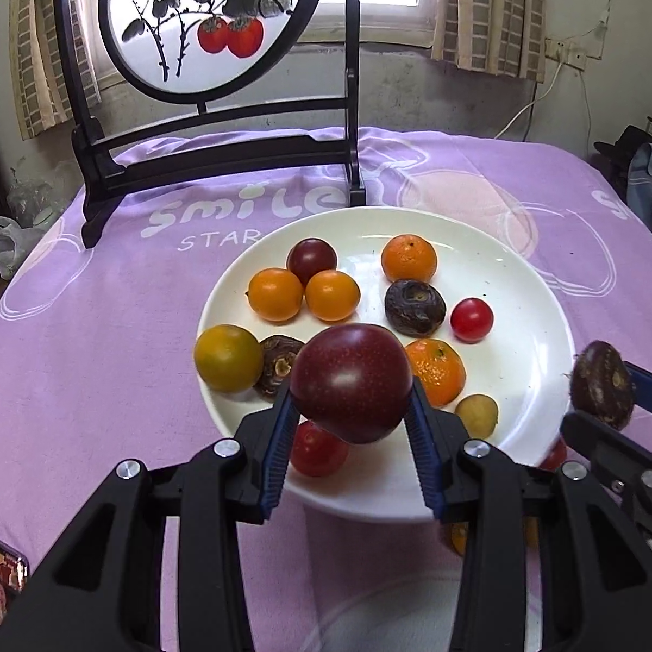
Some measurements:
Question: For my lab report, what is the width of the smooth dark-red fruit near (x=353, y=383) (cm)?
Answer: 3.8 cm

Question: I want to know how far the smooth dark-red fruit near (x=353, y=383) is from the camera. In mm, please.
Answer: 94 mm

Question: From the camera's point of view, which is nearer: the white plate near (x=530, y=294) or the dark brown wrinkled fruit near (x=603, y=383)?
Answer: the dark brown wrinkled fruit

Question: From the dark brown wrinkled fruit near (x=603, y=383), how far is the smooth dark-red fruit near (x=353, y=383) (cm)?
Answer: 10.2 cm

